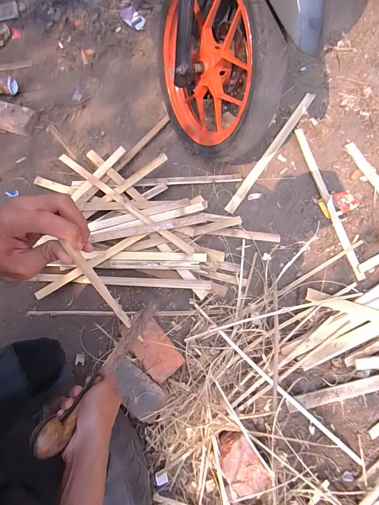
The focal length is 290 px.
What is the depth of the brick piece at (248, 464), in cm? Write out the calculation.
Edge pixels: (223, 432), (255, 494)
Actual span ≈ 15.2 cm
Span in pixels = √((255 - 223)² + (494 - 432)²) = 70 px
Depth = focal length × actual span / span in pixels = 290 × 15.2 / 70 = 63.0 cm
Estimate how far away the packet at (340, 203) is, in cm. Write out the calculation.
Edge pixels: (321, 211), (354, 197)
Actual span ≈ 10.7 cm
Span in pixels = √((354 - 321)² + (211 - 197)²) = 36 px
Depth = focal length × actual span / span in pixels = 290 × 10.7 / 36 = 86.2 cm
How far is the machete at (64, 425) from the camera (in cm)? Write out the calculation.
Edge pixels: (156, 308), (31, 450)
Actual span ≈ 33.3 cm
Span in pixels = √((156 - 31)² + (450 - 308)²) = 189 px
Depth = focal length × actual span / span in pixels = 290 × 33.3 / 189 = 51.1 cm
